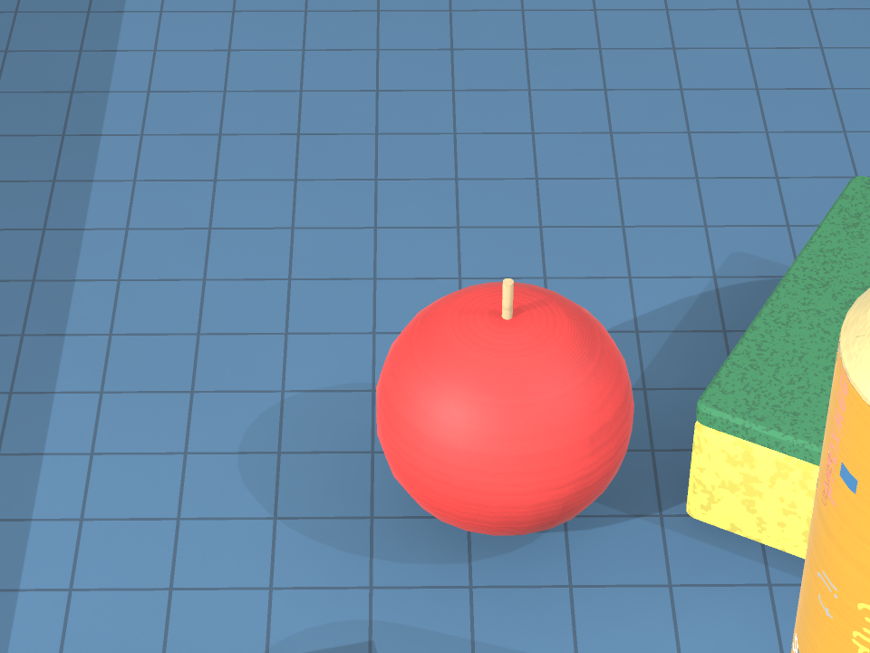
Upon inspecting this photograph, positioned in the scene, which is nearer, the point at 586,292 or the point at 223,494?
the point at 223,494

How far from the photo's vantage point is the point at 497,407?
19.69 inches

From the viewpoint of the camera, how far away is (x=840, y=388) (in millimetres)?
387

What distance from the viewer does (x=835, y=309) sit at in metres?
0.546

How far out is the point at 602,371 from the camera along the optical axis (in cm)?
51.1

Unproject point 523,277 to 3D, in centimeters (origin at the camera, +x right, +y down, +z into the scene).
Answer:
(2.4, -1.3, 61.5)

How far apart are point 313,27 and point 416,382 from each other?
9.30 inches

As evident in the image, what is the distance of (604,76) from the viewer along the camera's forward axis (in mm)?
694

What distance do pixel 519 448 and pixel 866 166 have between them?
0.671 ft

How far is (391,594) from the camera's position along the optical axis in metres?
0.522

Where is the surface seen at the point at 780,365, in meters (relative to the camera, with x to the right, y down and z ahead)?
(0.082, 0.009, 0.529)

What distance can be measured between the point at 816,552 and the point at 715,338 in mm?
188

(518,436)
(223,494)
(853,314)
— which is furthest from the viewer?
(223,494)

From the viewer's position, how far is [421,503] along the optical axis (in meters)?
0.523

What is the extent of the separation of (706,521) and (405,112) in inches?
7.68

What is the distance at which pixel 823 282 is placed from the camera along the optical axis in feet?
1.818

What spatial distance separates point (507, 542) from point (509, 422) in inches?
1.85

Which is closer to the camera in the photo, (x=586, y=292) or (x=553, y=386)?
(x=553, y=386)

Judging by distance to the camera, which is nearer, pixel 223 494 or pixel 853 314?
pixel 853 314

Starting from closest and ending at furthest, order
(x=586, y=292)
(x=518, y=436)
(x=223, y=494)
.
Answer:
(x=518, y=436)
(x=223, y=494)
(x=586, y=292)

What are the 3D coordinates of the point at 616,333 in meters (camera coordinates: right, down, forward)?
(0.049, 0.002, 0.597)

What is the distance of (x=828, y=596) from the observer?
409 mm

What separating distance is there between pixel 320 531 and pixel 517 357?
7.2 centimetres
